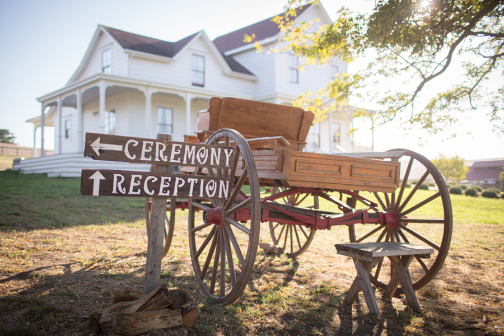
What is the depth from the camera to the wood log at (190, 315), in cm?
296.5
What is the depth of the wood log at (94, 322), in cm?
274.2
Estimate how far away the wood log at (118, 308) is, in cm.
278.9
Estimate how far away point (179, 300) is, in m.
3.018
